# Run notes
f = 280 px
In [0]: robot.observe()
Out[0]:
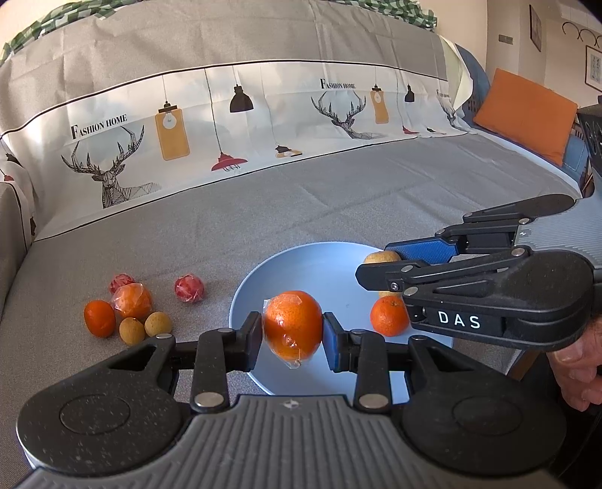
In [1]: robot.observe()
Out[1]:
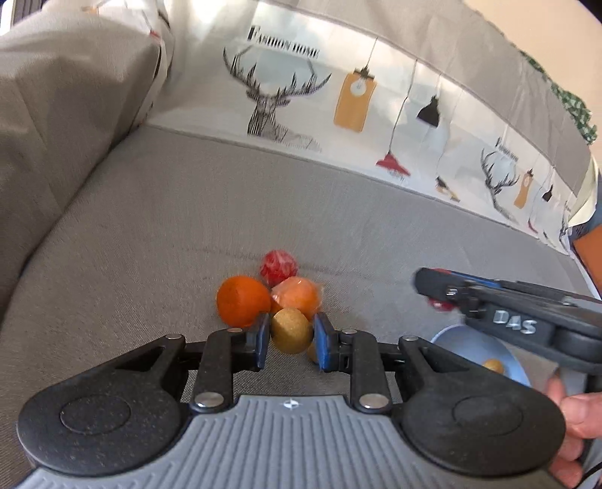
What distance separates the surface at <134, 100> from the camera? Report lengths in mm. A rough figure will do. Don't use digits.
two hundred forty-seven millimetres
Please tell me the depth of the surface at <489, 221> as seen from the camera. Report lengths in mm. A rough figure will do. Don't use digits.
five hundred twelve millimetres
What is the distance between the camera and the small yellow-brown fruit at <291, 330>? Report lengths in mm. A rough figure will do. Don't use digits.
one hundred thirty-six millimetres
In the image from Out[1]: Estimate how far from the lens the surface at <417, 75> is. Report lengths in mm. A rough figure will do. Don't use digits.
four hundred thirty-two millimetres
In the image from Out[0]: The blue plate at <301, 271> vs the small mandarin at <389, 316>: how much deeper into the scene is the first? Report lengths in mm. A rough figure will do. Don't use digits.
seventy-four millimetres
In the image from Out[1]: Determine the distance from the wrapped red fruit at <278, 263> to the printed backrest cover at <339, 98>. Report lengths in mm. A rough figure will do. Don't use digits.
three hundred seventy-eight millimetres
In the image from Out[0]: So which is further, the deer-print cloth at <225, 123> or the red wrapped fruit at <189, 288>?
the deer-print cloth
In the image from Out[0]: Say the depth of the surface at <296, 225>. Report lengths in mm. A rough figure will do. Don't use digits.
three hundred eighty-seven millimetres
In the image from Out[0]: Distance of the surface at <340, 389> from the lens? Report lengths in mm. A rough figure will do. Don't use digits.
two hundred one millimetres
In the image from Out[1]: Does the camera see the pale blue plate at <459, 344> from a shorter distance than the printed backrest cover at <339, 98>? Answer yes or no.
yes
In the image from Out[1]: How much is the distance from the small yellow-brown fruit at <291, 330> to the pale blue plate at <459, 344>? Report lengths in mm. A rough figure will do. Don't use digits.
two hundred five millimetres
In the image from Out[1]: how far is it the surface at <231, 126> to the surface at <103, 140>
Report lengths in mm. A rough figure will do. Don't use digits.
two hundred twenty-one millimetres
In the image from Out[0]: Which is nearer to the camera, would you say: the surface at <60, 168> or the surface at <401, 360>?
the surface at <401, 360>
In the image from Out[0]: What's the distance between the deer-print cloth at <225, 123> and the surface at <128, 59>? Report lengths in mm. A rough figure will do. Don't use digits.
two hundred seventy-five millimetres
